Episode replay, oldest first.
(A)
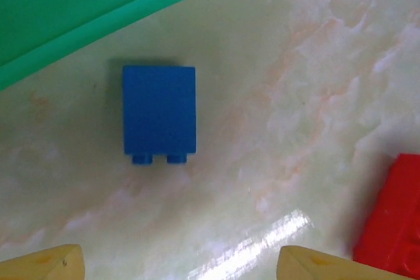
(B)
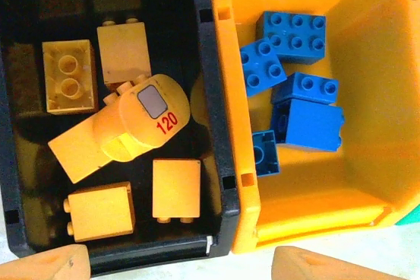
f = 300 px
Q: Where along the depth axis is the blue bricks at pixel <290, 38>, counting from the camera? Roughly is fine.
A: Approximately 22 cm
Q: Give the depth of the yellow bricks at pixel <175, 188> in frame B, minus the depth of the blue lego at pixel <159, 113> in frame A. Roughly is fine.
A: 7 cm
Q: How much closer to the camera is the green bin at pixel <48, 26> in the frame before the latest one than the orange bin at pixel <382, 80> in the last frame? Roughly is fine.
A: 9 cm
